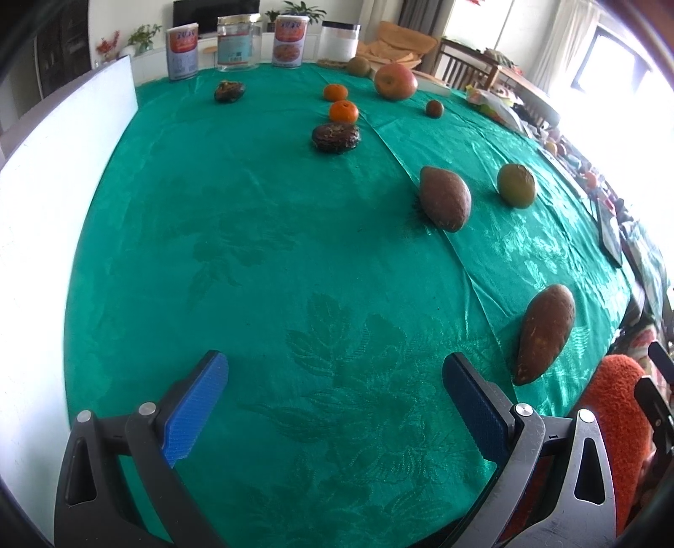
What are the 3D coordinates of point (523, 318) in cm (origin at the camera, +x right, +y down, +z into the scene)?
(13.0, 2.8, 14.2)

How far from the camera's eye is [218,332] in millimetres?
119

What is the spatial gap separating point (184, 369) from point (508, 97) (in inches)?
91.82

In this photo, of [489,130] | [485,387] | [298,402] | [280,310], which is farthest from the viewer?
[489,130]

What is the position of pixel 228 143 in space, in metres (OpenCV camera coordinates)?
(-0.098, -0.126, 0.205)

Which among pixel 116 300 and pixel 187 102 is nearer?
pixel 116 300

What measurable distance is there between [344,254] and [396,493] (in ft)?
0.447

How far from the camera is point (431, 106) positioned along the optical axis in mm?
317

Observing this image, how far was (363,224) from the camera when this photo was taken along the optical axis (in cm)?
17.3

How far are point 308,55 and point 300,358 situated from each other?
2.054 ft

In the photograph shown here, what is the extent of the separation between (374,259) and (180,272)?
0.117m

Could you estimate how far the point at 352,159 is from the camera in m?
0.215

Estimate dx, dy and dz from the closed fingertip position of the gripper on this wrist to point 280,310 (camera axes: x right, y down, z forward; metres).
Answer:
(-0.027, -0.019, 0.001)

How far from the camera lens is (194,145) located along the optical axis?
0.199 meters

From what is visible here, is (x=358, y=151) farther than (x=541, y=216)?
No

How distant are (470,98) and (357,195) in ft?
1.720

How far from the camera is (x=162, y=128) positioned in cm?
21.4

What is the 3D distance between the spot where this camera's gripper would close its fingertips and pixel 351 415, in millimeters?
37

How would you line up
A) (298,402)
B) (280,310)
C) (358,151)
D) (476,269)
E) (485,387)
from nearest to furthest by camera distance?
1. (485,387)
2. (298,402)
3. (280,310)
4. (476,269)
5. (358,151)

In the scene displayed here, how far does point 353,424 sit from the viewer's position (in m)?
0.107

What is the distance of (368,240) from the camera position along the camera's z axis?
16.6cm

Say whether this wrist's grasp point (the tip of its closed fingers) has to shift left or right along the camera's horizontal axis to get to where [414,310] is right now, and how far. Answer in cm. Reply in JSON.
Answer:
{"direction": "right", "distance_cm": 4.7}

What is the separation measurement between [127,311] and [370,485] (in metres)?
0.156

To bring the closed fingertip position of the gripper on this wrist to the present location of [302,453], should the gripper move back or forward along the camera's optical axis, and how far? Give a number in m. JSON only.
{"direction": "back", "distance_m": 0.034}

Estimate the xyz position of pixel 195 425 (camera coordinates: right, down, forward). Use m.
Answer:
(-0.050, 0.053, 0.074)

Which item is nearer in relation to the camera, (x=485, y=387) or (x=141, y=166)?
(x=485, y=387)

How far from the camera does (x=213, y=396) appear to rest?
92 mm
